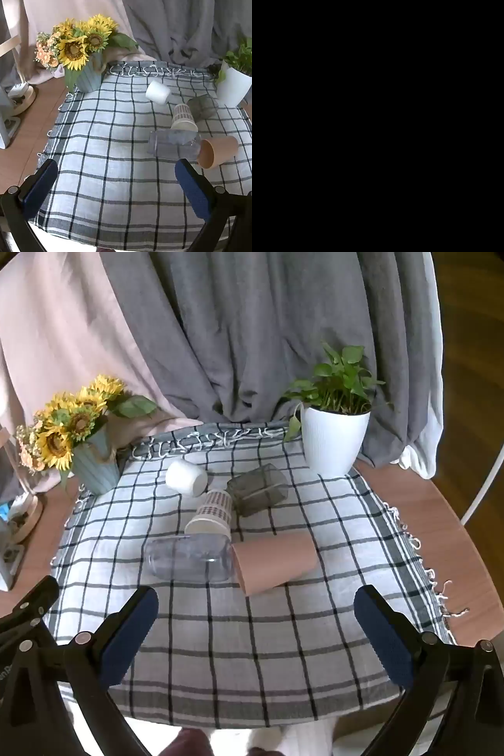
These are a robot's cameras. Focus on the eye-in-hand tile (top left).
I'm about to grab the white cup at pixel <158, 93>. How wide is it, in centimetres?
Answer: 6.9 cm
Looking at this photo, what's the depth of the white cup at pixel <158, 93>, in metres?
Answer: 0.413 m
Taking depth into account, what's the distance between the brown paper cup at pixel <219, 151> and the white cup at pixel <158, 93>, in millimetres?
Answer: 243 mm
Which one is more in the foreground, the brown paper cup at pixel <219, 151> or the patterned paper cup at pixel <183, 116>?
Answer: the brown paper cup
